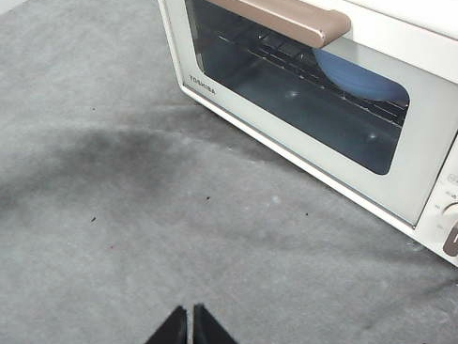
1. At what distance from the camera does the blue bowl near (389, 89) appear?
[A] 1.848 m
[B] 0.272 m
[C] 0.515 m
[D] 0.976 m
[B] 0.272 m
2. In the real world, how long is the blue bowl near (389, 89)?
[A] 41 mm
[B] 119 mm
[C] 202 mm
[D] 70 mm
[D] 70 mm
